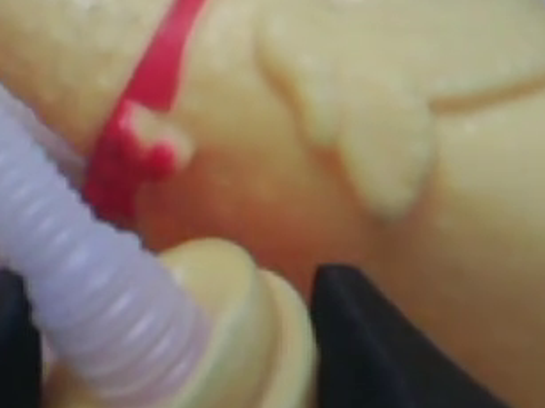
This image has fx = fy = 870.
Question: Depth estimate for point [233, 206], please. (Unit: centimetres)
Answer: 13.2 centimetres

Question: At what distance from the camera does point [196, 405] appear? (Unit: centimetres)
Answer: 9.1 centimetres

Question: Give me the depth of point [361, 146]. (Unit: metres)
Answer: 0.123 metres

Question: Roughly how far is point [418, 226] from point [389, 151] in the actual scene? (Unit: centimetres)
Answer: 1.2 centimetres

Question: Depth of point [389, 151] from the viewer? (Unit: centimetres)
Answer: 12.4 centimetres

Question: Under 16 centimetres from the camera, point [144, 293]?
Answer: Yes

